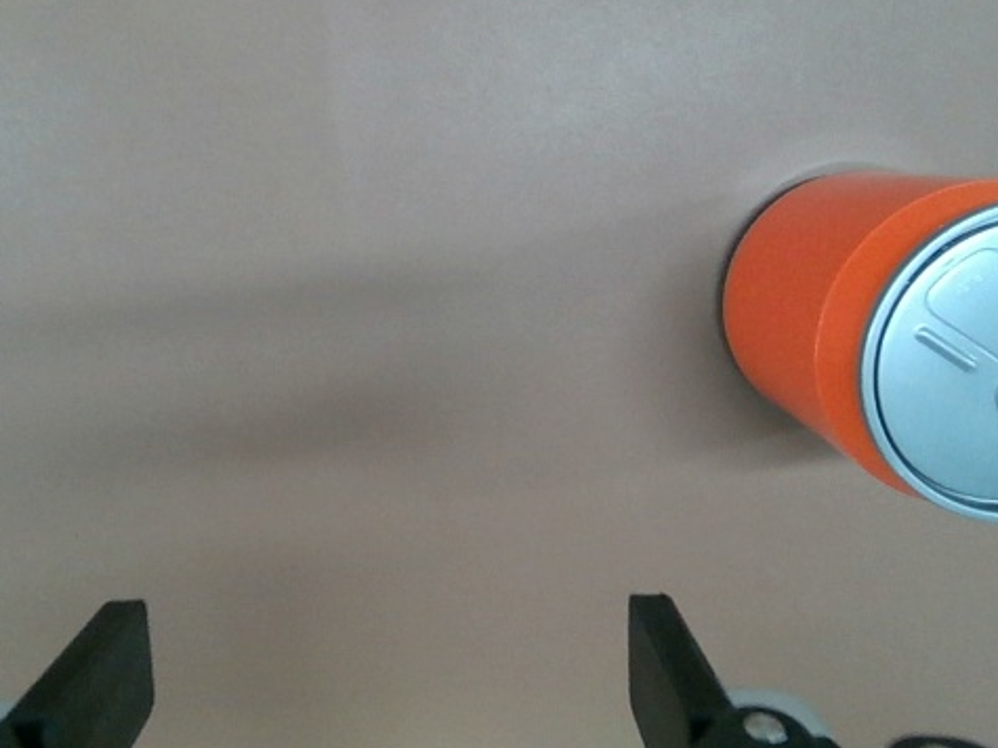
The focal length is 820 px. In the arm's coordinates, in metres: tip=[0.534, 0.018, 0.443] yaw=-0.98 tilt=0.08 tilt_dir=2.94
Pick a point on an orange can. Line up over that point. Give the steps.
Orange can: at (910, 341)
Going straight down, the gripper lands at: (459, 287)
Offset right in the image ≈ 0.229 m
Offset up in the image ≈ 0.000 m
Image right, in the arm's axes = (cos(yaw), sin(yaw)) = (cos(-0.98), sin(-0.98)) = (0.557, -0.830)
Image up, in the arm's axes = (-sin(yaw), cos(yaw)) = (0.830, 0.557)
Move = offset right · image right + offset up · image up = 0.229 · (0.557, -0.830) + 0.000 · (0.830, 0.557) = (0.128, -0.190) m
Target = tip + move = (0.534, 0.018) + (0.128, -0.190) = (0.662, -0.172) m
Distance to move = √(0.128² + (-0.190)²) = 0.229 m
Lined up before the move (within 0.02 m)? 0.229 ≥ 0.02, so no
